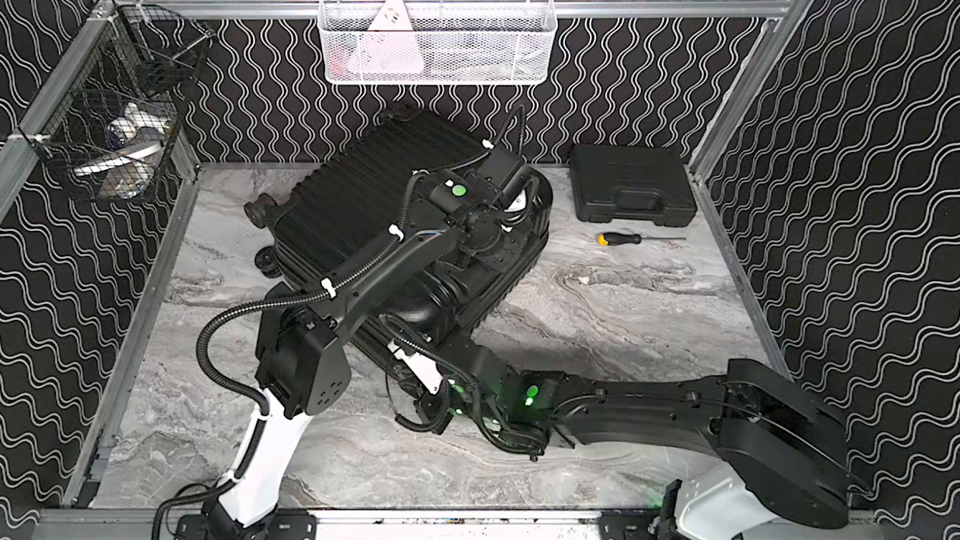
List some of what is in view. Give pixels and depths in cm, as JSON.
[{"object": "yellow black handled screwdriver", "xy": [606, 238], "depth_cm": 107.7}, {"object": "black wire mesh basket", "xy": [110, 128], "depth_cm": 85.5}, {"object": "black plastic tool case", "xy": [642, 183], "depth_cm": 112.6}]
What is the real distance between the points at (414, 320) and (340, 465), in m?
0.270
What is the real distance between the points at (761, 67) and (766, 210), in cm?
27.6
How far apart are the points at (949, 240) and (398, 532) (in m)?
0.811
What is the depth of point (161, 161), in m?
0.752
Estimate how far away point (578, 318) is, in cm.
98.4
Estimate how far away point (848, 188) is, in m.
0.831
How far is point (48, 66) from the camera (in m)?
0.804
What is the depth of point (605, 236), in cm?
107.9
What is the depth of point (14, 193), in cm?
67.7
